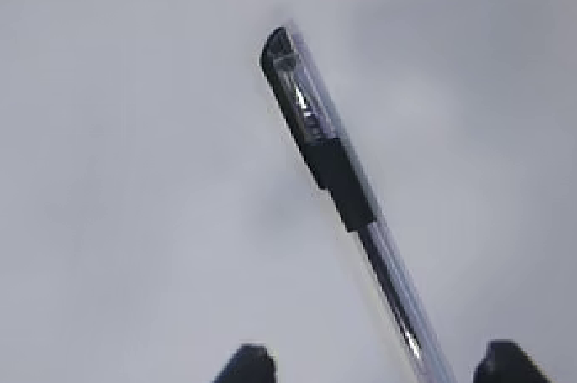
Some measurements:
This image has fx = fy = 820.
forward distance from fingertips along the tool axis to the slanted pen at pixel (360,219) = 14 centimetres
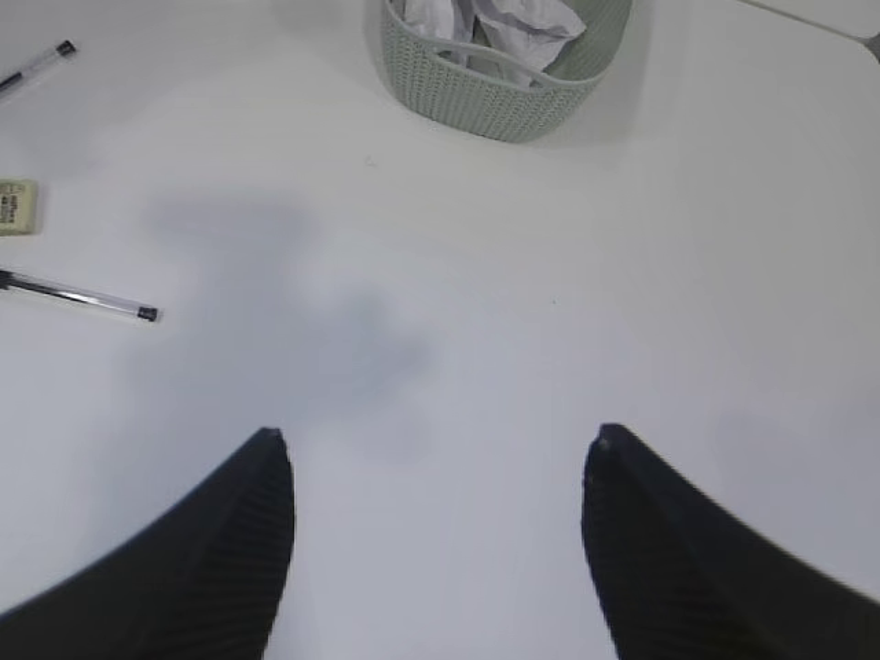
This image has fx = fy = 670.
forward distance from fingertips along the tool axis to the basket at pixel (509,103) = 34 centimetres
